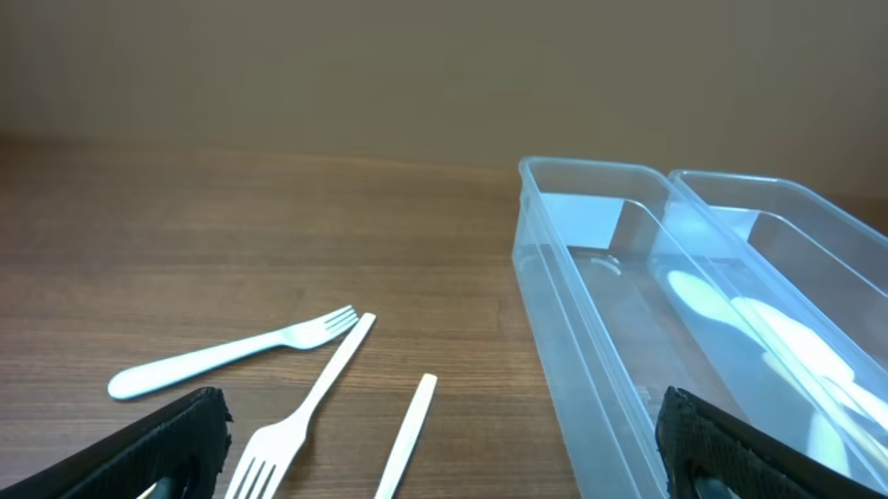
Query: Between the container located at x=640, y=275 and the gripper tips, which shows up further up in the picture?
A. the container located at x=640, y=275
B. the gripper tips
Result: A.
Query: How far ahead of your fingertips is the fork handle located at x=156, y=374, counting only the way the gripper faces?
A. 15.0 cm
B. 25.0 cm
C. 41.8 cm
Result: A.
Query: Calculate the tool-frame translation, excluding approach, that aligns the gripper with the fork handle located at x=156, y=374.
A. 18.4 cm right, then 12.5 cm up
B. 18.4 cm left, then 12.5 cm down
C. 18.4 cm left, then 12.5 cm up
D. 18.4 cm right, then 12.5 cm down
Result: B.
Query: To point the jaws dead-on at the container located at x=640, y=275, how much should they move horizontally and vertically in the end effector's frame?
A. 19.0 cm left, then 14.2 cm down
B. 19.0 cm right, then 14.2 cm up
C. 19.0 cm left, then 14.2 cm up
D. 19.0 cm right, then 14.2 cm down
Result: D.
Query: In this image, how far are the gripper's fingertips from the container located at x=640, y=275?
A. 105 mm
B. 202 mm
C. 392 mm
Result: C.
